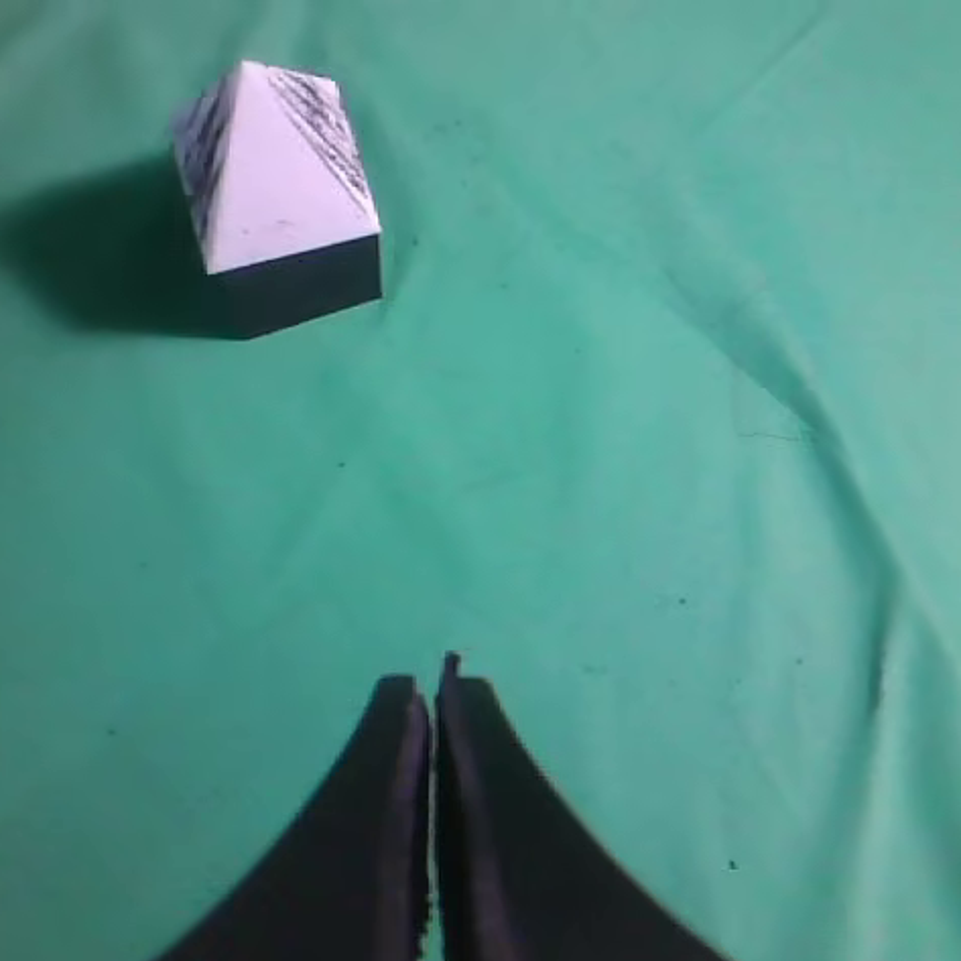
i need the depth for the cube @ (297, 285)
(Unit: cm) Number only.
35.5
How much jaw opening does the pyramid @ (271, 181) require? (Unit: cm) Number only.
5.9
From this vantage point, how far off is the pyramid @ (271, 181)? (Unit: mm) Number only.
314
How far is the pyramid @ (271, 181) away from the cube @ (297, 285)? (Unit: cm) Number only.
4.9
